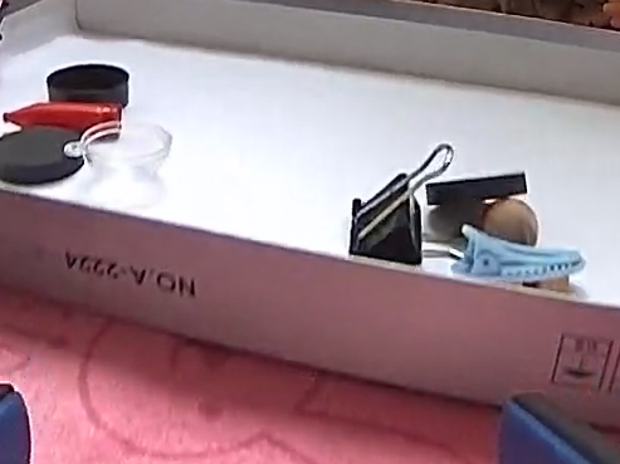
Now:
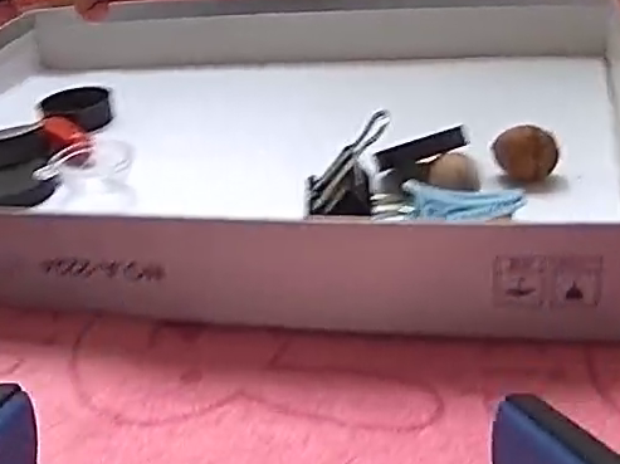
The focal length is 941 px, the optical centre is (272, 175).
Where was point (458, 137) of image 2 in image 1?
[519, 184]
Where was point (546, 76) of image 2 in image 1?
[606, 126]
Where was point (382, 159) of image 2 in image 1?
[434, 191]
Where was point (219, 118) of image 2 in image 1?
[260, 115]
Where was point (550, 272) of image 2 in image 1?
[613, 357]
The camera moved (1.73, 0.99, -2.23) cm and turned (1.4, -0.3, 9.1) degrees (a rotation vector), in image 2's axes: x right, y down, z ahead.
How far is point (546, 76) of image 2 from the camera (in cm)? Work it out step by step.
Match in image 1: (606, 126)
Lens distortion: too large to triangulate
Estimated depth: about 40.0 cm
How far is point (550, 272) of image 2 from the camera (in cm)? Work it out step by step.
Match in image 1: (613, 357)
Lens distortion: too large to triangulate
Estimated depth: about 22.5 cm
